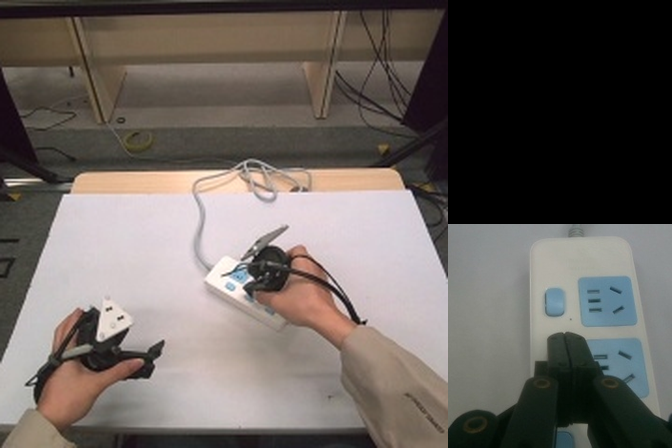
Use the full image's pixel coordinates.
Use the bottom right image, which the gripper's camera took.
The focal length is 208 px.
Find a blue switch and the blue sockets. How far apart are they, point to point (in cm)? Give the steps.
Blue switch: at (554, 301), depth ≈ 13.0 cm
Blue sockets: at (605, 299), depth ≈ 13.1 cm
Difference in the image plane ≈ 3.3 cm
Depth difference = 13.1 - 13.0 = 0.1 cm
Distance = √(difference in the image plane² + depth difference²) = √(3.3² + 0.1²) = 3.3 cm
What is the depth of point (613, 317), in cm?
12.7
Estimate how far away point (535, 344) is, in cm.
12.5
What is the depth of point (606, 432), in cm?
6.1
